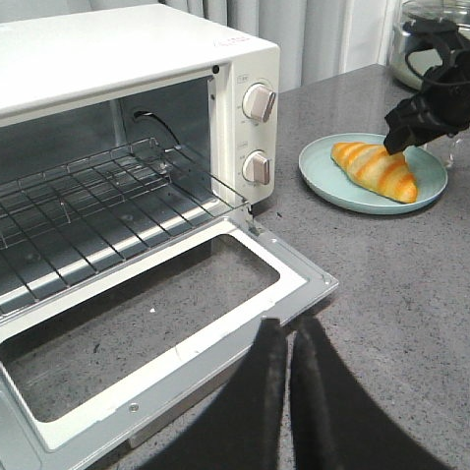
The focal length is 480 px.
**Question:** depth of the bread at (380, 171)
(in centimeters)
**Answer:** 62.3 centimeters.

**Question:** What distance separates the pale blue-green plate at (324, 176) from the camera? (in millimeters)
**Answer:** I'd say 660 millimeters.

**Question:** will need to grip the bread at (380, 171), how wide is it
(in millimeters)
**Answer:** 62 millimeters

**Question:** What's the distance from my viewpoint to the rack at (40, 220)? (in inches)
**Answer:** The camera is 19.1 inches from the rack at (40, 220).

